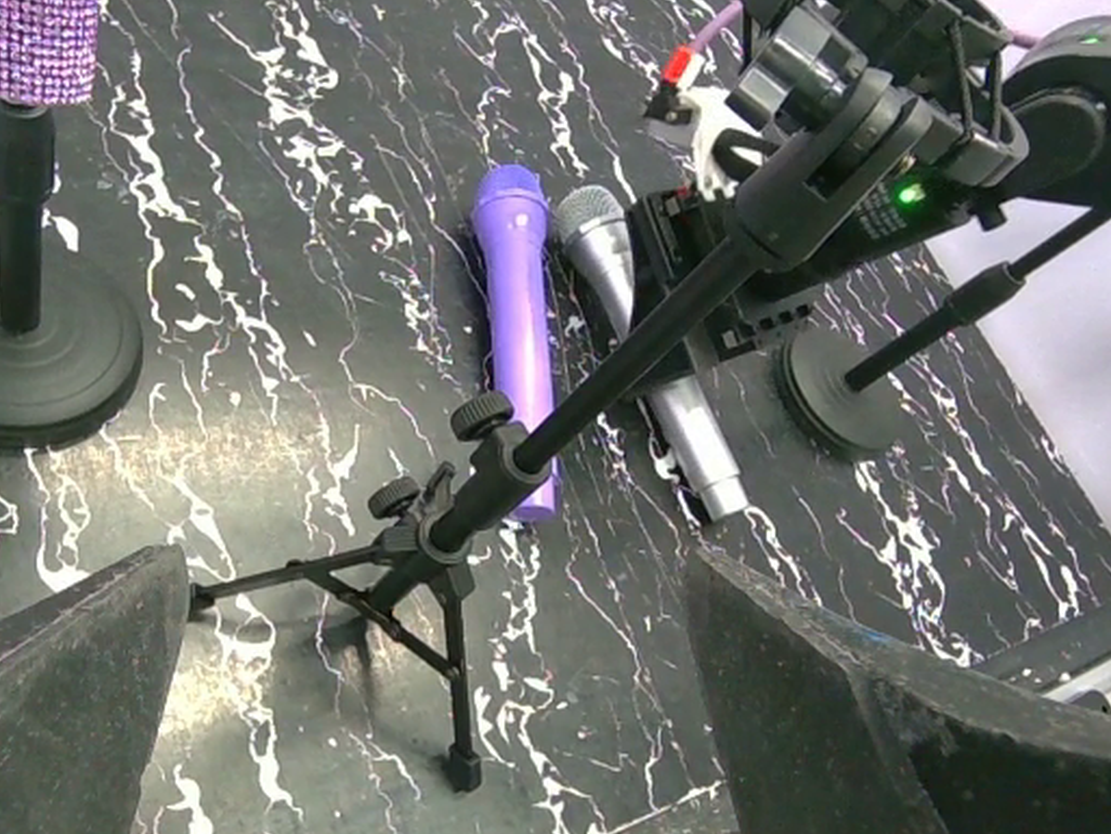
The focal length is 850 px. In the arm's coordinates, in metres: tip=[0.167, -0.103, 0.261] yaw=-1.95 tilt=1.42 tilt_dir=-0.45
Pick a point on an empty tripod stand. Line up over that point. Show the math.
Empty tripod stand: pixel (419, 568)
Where the gripper would land: (191, 790)
Offset right in the image ≈ 0.062 m
Offset up in the image ≈ 0.074 m
Image right, in the arm's axes = (cos(yaw), sin(yaw)) = (cos(-1.95), sin(-1.95)) = (-0.370, -0.929)
Image up, in the arm's axes = (-sin(yaw), cos(yaw)) = (0.929, -0.370)
Move = offset right * image right + offset up * image up = 0.062 * (-0.370, -0.929) + 0.074 * (0.929, -0.370) = (0.046, -0.085) m
New position = tip + move = (0.167, -0.103) + (0.046, -0.085) = (0.213, -0.188) m
Distance to move = sqrt(0.046^2 + (-0.085)^2) = 0.097 m
Already lined up (within 0.02 m)? 0.097 >= 0.02, so no
